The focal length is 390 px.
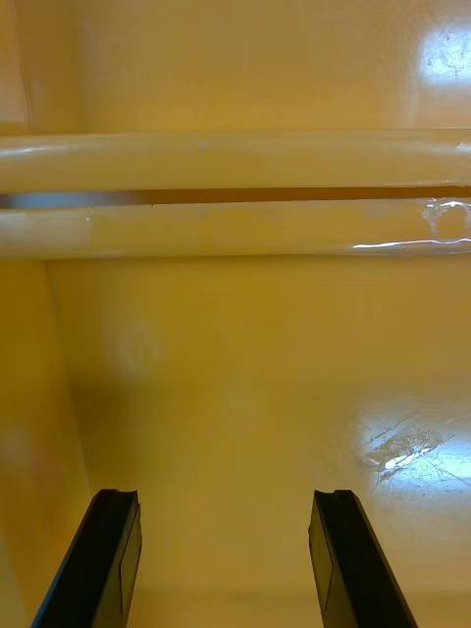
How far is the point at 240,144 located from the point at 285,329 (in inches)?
4.13

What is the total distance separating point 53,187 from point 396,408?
0.620 feet

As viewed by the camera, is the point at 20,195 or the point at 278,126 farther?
the point at 278,126

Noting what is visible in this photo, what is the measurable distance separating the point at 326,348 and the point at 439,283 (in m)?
0.061

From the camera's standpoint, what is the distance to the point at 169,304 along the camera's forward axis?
18.9 cm

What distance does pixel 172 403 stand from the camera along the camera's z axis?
8.13 inches

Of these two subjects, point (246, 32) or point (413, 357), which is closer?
point (246, 32)

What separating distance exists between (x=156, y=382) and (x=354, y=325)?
0.344 ft

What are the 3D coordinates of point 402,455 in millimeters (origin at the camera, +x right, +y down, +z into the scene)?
(97, 79, 213)

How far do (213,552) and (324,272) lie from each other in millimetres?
186

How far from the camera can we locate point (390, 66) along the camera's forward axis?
0.506 ft

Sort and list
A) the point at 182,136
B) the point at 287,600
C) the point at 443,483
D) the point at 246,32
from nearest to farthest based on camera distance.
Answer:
the point at 182,136 → the point at 246,32 → the point at 443,483 → the point at 287,600

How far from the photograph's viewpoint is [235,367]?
199 mm

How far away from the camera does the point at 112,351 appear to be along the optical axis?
0.650 ft

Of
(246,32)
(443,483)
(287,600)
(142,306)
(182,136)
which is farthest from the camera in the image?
(287,600)

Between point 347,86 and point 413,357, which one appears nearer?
point 347,86

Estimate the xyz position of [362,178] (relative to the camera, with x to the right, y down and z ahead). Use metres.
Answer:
(0.037, -0.037, 0.106)

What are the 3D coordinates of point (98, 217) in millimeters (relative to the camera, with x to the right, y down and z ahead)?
(-37, -28, 112)

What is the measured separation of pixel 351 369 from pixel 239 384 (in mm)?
58

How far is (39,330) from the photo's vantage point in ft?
0.595

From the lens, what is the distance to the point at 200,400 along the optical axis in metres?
0.205

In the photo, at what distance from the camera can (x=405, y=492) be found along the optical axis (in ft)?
0.724

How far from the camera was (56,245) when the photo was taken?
114 millimetres
